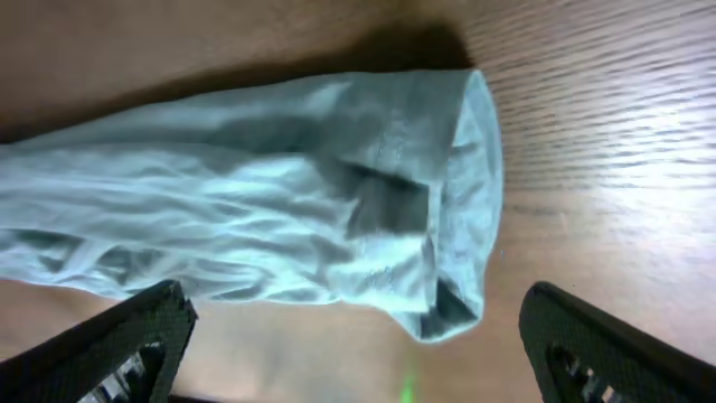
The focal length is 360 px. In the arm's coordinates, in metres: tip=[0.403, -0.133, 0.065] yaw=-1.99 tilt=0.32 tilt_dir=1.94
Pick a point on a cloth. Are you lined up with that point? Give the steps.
Cloth: at (302, 190)
Spot straight below the gripper: (381, 233)
Offset right in the image ≈ -0.032 m
Offset up in the image ≈ 0.005 m
Image right, in the arm's axes = (cos(yaw), sin(yaw)) = (cos(-1.99), sin(-1.99)) = (-0.407, -0.913)
Image up, in the arm's axes = (-sin(yaw), cos(yaw)) = (0.913, -0.407)
Move = offset right × image right + offset up × image up = -0.032 × (-0.407, -0.913) + 0.005 × (0.913, -0.407) = (0.018, 0.027) m
Goal = tip + move = (0.403, -0.133) + (0.018, 0.027) = (0.421, -0.106) m
Length of the move = √(0.018² + 0.027²) = 0.032 m
Lined up (within 0.02 m)? 0.032 ≥ 0.02, so no
